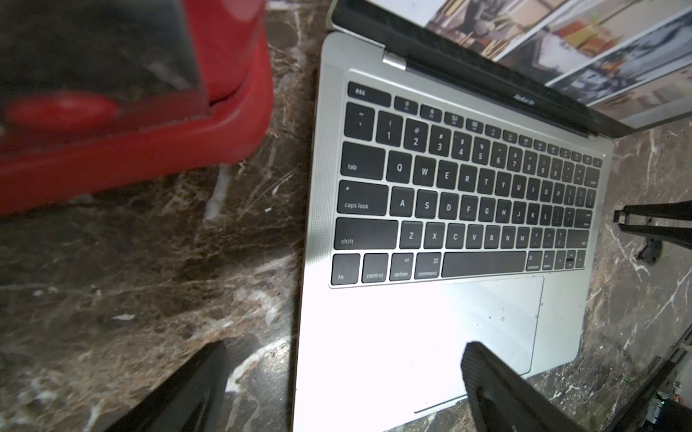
Input: In your own frame, how far and which ways do you need to move to touch the silver laptop (cm)?
Output: Right: 8.9cm / up: 8.0cm / forward: 11.1cm.
Input: Estimate the left/right move needed to align the gripper with the trackpad. In cm, please.
Output: Right: 11.4cm.
Input: What advance is still needed to bring the fingertips level with the trackpad (cm)?
Output: 7.4cm.
